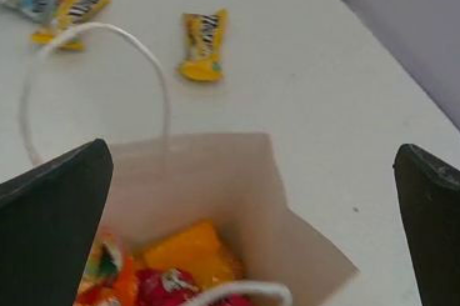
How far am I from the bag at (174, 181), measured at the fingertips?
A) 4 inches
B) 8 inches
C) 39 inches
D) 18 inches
B

